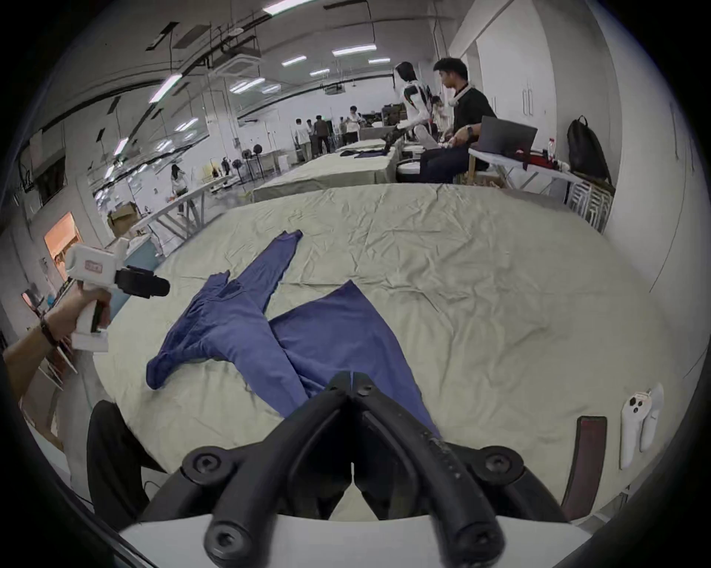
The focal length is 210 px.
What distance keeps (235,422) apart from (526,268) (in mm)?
626

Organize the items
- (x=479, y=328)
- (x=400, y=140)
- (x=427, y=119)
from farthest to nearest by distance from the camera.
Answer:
(x=400, y=140) → (x=427, y=119) → (x=479, y=328)

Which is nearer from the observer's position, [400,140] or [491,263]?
[491,263]

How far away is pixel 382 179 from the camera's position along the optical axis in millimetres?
1297

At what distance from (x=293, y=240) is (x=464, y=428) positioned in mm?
604

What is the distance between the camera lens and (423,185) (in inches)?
34.03

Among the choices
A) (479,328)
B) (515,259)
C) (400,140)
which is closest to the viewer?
(479,328)

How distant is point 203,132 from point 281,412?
30.982 ft

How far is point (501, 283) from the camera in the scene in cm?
35.6

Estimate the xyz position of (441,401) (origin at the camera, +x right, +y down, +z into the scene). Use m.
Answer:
(0.109, 0.149, 0.227)

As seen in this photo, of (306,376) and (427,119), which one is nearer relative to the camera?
(306,376)

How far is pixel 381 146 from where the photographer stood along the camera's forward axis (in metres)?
3.05

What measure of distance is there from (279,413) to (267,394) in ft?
0.11

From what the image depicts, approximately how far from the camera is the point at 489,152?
0.81 metres

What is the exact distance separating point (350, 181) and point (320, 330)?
1.28m

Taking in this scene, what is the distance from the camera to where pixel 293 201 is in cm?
93.0

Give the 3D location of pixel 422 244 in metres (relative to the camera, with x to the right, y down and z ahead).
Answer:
(0.162, -0.097, 0.491)

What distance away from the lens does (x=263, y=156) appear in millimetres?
5504

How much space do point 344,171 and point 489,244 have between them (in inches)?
49.06

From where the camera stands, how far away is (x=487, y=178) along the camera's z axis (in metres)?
1.18

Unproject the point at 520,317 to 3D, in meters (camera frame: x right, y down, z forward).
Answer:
(0.287, 0.057, 0.290)

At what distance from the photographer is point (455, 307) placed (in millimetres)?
335

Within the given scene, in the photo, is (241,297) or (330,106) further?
(330,106)
